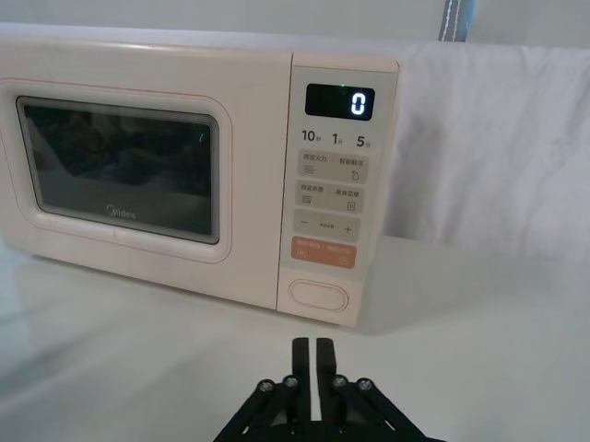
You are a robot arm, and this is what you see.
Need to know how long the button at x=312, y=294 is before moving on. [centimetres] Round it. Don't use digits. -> Six centimetres
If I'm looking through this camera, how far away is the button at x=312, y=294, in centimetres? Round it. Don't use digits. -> Thirty-five centimetres
